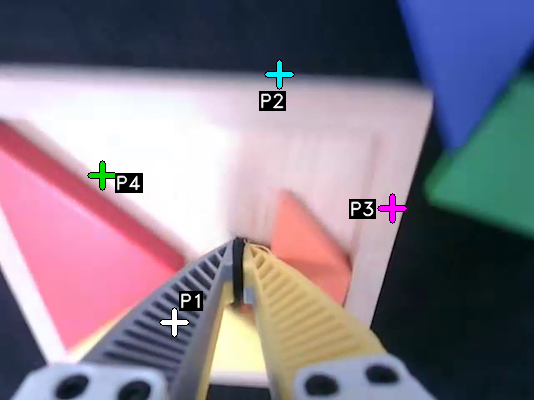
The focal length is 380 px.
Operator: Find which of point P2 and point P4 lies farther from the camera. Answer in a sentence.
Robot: Of the pair point P2 and point P4, the one farther out is point P4.
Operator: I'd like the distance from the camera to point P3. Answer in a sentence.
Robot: The photo places point P3 at a depth of 10.5 centimetres.
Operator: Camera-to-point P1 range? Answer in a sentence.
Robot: The distance from the camera to point P1 comes out to 9.0 centimetres.
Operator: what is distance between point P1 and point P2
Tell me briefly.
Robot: Point P1 and point P2 are 6.3 centimetres apart.
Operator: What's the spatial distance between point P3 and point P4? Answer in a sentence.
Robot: A string stretched from point P3 to point P4 would measure 8.2 centimetres.
